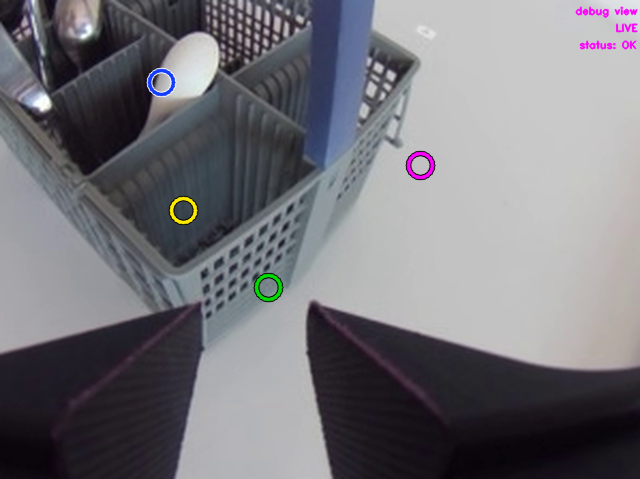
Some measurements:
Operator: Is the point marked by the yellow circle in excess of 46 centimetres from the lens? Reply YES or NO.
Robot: NO
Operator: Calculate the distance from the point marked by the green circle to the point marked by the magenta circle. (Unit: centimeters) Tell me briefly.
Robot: Looks like 15.2 centimetres.
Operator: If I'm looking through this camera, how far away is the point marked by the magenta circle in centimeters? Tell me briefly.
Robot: Somewhere near 33.6 centimetres.
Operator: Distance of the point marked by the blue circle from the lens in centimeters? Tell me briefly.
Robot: Estimated at 19.3 centimetres.
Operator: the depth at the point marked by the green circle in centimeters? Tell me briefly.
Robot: Roughly 24.5 centimetres.
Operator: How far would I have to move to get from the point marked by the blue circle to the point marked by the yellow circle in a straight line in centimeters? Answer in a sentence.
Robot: I'd say 6.2 centimetres.
